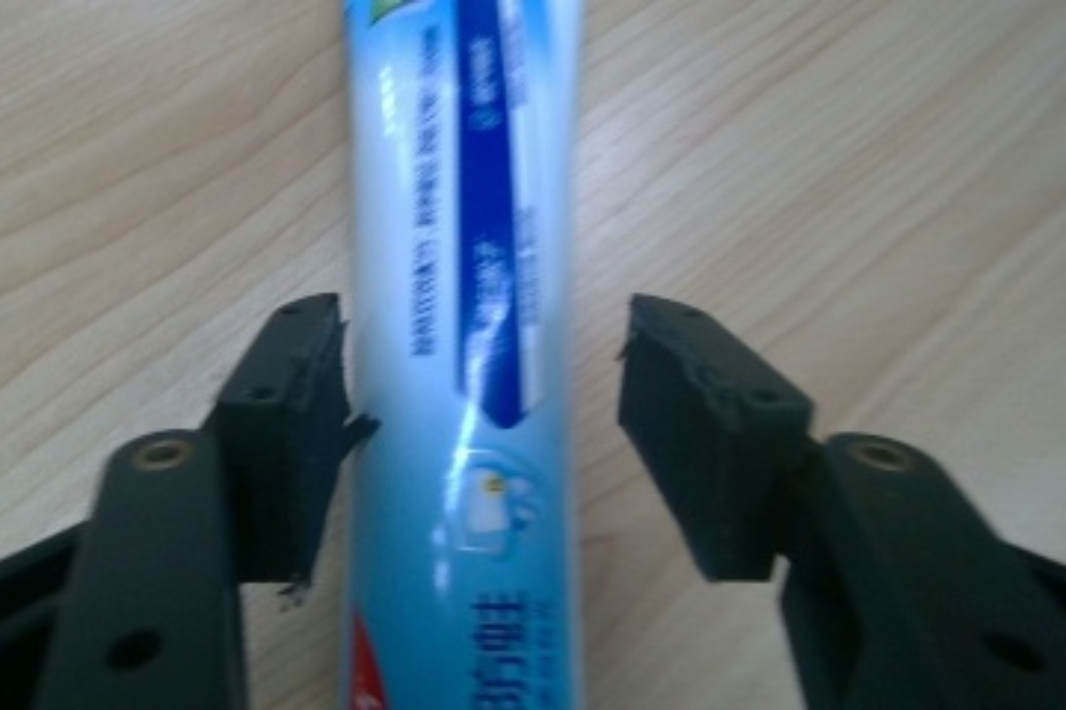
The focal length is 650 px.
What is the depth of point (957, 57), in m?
0.166
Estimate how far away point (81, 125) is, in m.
0.147
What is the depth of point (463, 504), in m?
0.101
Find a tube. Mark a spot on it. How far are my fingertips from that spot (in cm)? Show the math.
Where the fingertips would meet: at (501, 366), depth ≈ 11.2 cm
Tube: at (460, 610), depth ≈ 9.7 cm
Ahead = object depth - fingertip depth = 9.7 - 11.2 = -1.5 cm
Right of the fingertips ≈ -0.7 cm
Down from the fingertips ≈ 3.7 cm
Straight-line distance = sqrt(ahead^2 + right^2 + down^2) = sqrt((-1.5)^2 + (-0.7)^2 + 3.7^2) = 4.1 cm
